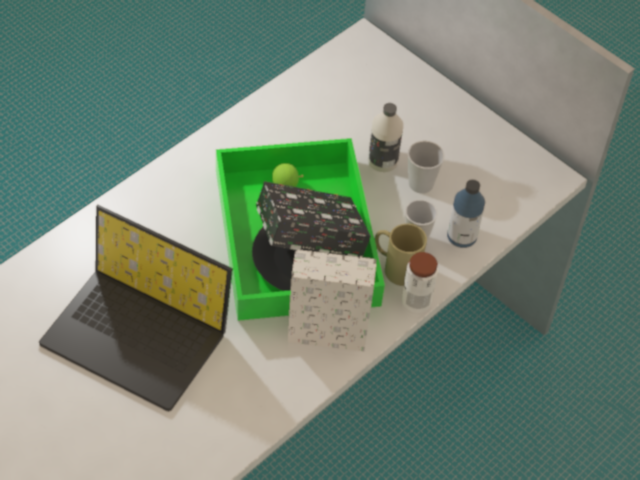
How far away from the viewer does the laptop @ (144, 312) sit? Tell me briefly.

2.88 m, roughly.

How far away from the viewer does the spot at (327, 332) sit? Tell me briefly.

2.82 m, roughly.

How far away from the viewer does the bottle @ (466, 215) sit? Tell me briefly.

2.95 m, roughly.

